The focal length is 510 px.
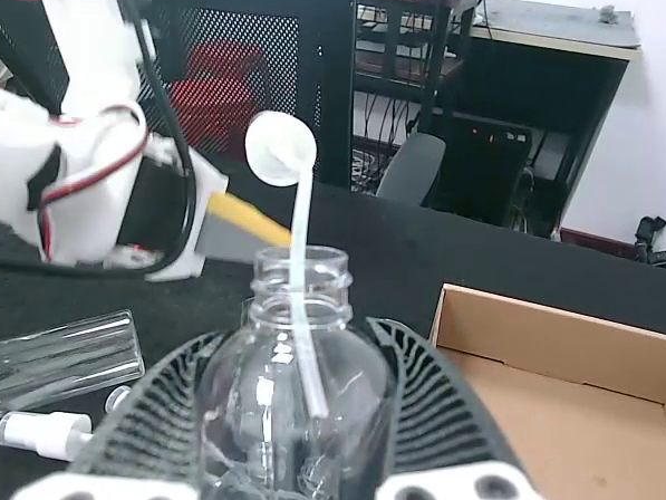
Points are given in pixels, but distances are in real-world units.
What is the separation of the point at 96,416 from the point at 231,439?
0.247m

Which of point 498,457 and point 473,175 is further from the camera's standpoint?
point 473,175

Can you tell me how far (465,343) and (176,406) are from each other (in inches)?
12.57

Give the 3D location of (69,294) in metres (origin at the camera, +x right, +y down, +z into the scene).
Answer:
(-0.206, 0.034, 0.395)

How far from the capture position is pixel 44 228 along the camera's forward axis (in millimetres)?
162

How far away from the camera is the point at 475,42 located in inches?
64.91

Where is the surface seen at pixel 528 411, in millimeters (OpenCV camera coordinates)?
(134, 111, 353)

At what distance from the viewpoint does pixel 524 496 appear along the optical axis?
7.5 centimetres

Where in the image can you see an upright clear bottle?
[291, 407]

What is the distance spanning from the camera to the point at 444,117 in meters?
1.767

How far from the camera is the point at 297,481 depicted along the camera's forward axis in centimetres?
9.9

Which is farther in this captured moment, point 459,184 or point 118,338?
point 459,184

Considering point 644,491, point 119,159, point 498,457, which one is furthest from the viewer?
point 644,491

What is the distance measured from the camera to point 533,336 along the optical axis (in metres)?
0.362

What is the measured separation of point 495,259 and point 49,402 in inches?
14.60

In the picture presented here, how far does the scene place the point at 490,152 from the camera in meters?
1.771

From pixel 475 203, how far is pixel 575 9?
710 millimetres

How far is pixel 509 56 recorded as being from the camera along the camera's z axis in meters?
1.638
